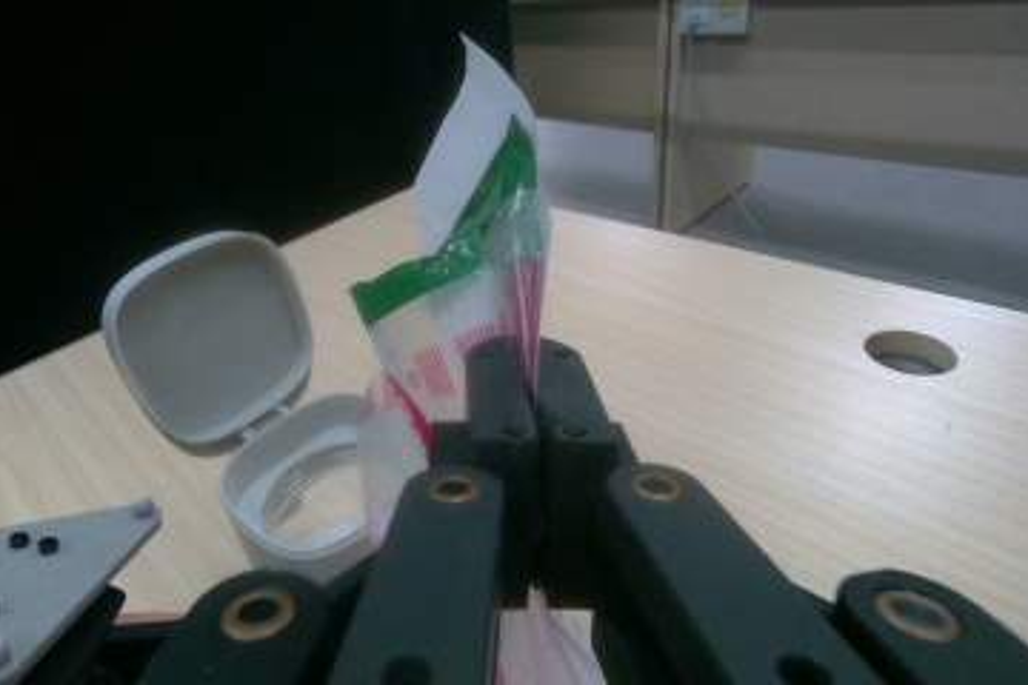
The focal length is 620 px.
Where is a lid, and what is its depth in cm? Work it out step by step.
Position in the image: (204, 318)
Endpoints: (129, 384), (295, 289)
Span in pixels = √((295 − 129)² + (384 − 289)²) = 191 px
True span ≈ 7.3 cm
Depth = focal length × true span ÷ span in pixels = 620 × 7.3 ÷ 191 = 23.7 cm
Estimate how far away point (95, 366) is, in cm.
51.0
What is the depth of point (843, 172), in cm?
218.6
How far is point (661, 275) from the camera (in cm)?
51.2
